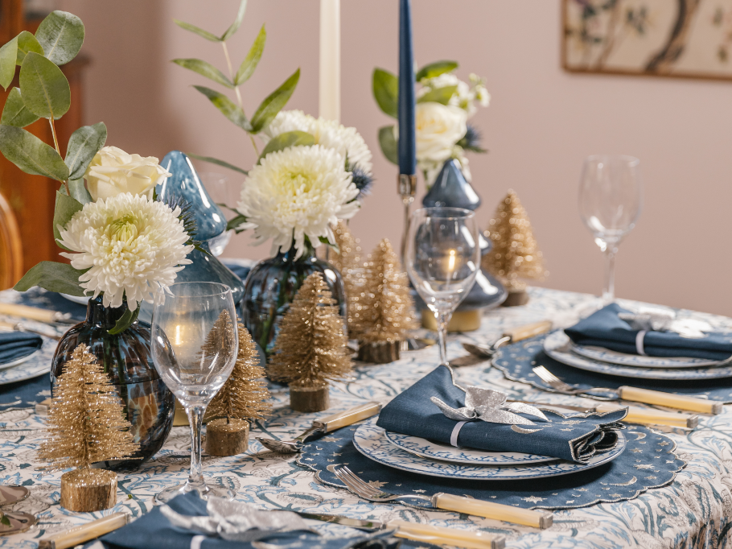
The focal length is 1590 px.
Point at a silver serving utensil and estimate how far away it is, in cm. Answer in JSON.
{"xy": [320, 428], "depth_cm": 162.2}
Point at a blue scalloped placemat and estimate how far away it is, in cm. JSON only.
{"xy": [541, 492], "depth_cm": 146.4}
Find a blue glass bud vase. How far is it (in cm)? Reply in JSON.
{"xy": [124, 375], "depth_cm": 153.5}
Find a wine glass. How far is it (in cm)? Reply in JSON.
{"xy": [195, 360], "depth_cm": 141.3}
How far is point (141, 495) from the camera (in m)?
1.469
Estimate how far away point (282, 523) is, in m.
1.287
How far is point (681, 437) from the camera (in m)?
1.624
